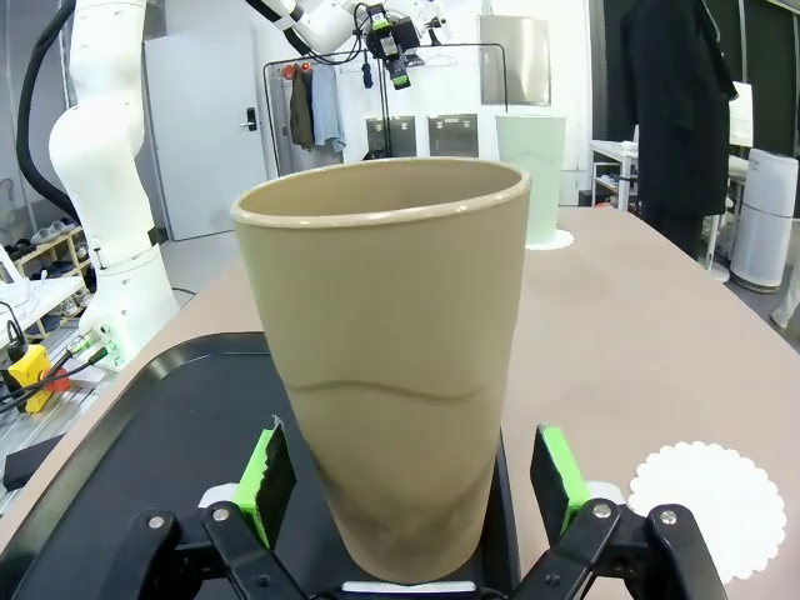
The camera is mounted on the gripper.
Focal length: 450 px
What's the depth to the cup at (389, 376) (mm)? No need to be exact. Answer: The camera is 109 mm from the cup at (389, 376).
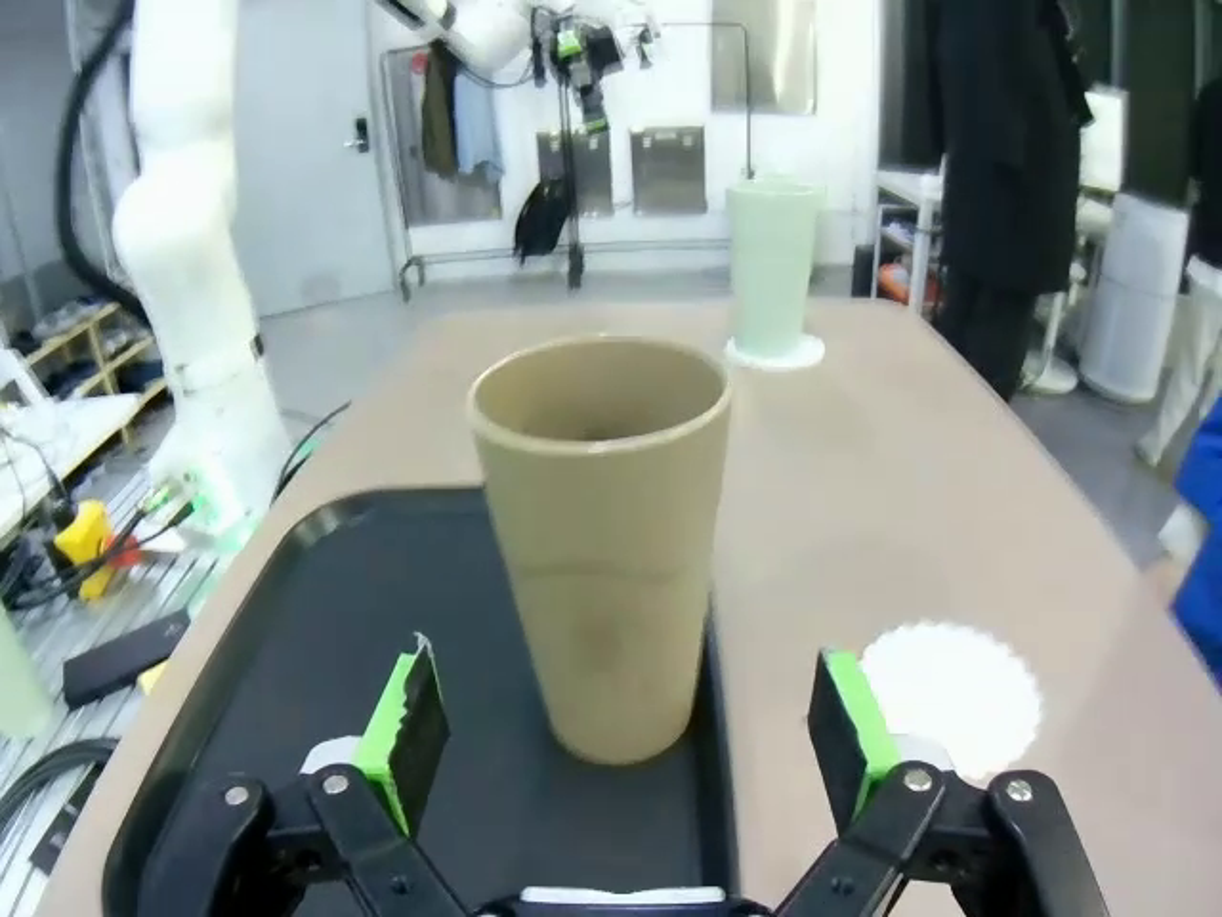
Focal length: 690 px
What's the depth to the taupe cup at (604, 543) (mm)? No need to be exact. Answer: The camera is 203 mm from the taupe cup at (604, 543).
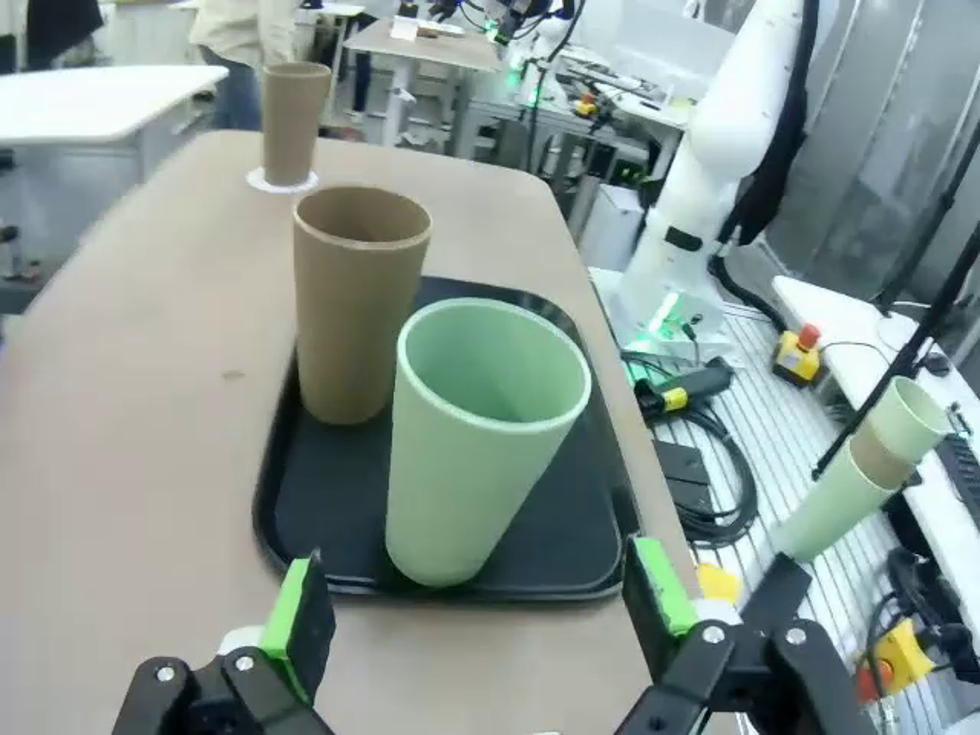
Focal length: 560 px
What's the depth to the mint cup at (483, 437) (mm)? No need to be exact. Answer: The camera is 209 mm from the mint cup at (483, 437).
